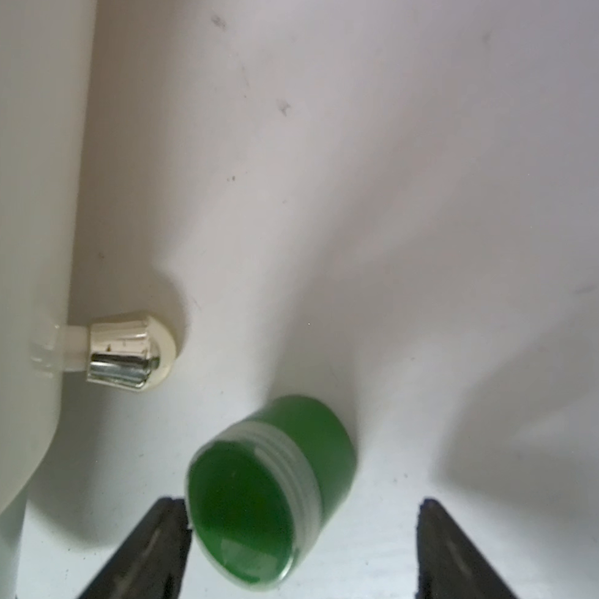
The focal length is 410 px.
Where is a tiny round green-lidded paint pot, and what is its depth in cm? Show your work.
Position in the image: (270, 476)
Endpoints: (217, 435), (319, 531)
Size in the image = sqrt((319 - 217)^2 + (531 - 435)^2) = 140 px
Real size ≈ 3.1 cm
Depth = focal length * real size / size in the image = 410 * 3.1 / 140 = 9.1 cm
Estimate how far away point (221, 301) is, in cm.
13.2
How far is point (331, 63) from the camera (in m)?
0.106
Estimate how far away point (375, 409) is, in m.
0.111
